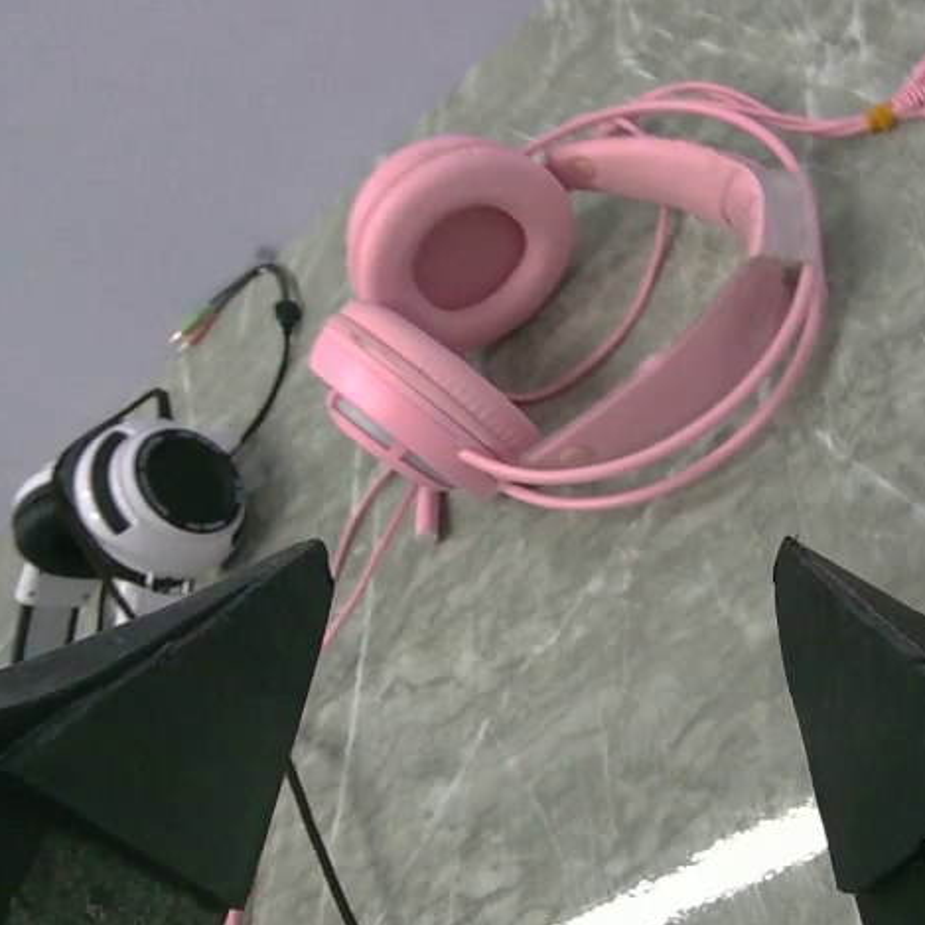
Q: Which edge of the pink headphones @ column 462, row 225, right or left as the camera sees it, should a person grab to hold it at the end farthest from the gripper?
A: Left
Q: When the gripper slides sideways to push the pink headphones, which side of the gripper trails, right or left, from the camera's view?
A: Right
